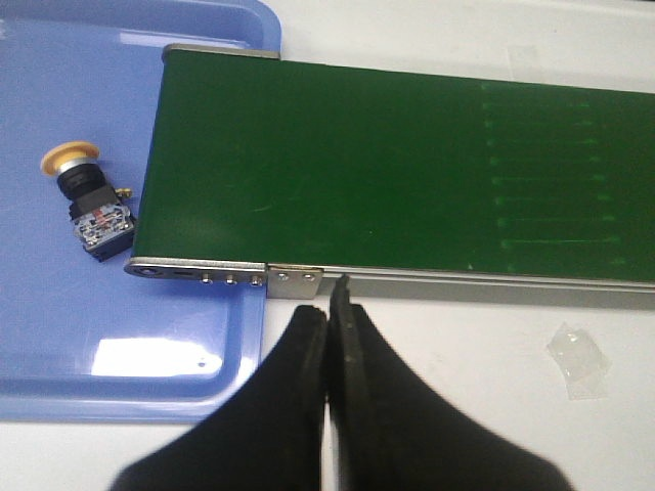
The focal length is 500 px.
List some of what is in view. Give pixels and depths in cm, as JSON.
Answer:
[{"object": "small orange-capped button", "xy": [87, 197], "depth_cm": 33.1}, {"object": "blue plastic tray", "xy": [61, 339], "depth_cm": 32.4}, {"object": "green conveyor belt", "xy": [409, 174], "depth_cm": 32.7}]

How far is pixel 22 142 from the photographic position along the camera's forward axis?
1.233ft

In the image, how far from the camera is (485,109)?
354 mm

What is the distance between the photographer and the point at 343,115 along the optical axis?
1.110ft

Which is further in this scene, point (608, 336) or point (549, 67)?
point (549, 67)

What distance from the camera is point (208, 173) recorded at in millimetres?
310

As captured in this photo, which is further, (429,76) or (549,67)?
(549,67)

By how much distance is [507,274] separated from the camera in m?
0.309

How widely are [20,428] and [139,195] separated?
0.535 ft

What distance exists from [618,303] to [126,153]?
15.35 inches

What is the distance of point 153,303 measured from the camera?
33.9 cm

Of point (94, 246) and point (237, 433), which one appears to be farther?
point (94, 246)

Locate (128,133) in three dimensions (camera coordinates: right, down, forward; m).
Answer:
(-0.154, -0.069, 0.388)

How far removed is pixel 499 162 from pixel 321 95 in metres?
0.129

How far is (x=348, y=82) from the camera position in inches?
13.75

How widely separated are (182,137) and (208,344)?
0.136 metres

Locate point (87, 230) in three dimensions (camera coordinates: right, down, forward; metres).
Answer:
(-0.155, 0.005, 0.325)

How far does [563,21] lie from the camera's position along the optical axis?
49.6 cm
